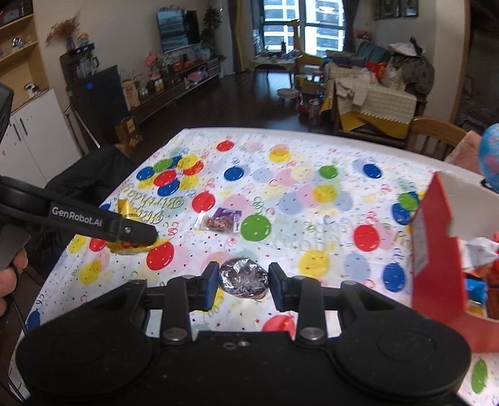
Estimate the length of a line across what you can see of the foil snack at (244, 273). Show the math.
Actual span ≈ 2.5 cm
Endpoints: (242, 298), (246, 257)
Apparent span = √((246 - 242)² + (298 - 257)²) = 41 px
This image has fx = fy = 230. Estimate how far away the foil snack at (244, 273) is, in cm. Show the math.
Depth = focal length · actual span / apparent span = 230 · 2.5 / 41 = 14.0 cm
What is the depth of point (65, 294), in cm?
26.5
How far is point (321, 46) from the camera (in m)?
3.566
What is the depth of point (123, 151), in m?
2.028
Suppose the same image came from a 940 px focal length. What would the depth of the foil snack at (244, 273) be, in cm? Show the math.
Depth = focal length · actual span / apparent span = 940 · 2.5 / 41 = 57.3 cm
